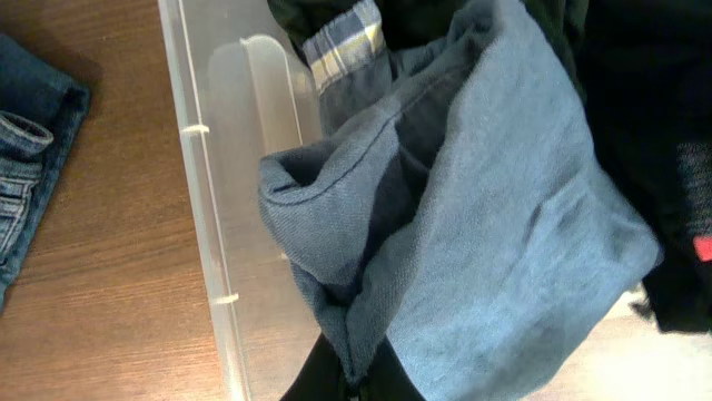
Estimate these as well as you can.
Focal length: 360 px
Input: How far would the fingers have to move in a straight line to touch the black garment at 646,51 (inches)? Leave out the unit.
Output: 6.2
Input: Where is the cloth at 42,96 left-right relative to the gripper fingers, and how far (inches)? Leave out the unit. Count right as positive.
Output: -8.5
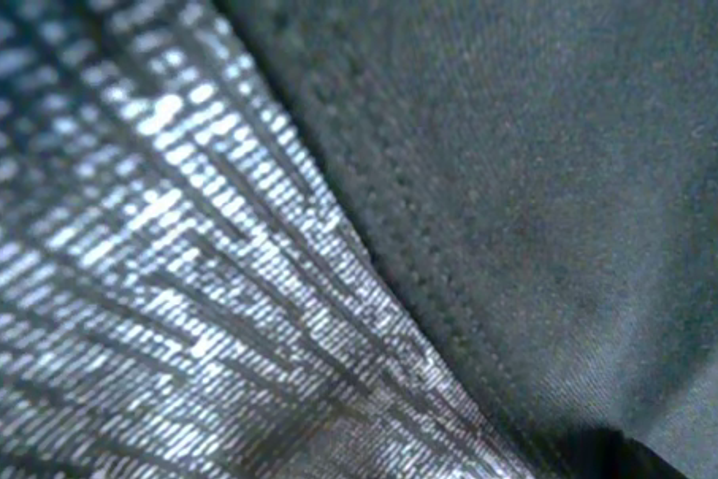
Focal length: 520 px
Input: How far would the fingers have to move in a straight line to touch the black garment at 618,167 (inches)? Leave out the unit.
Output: 2.5
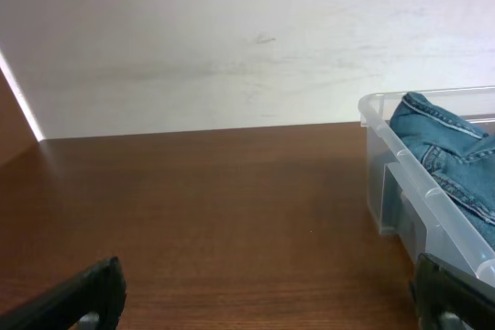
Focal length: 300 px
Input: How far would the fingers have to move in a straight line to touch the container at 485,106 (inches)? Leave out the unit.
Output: 14.2
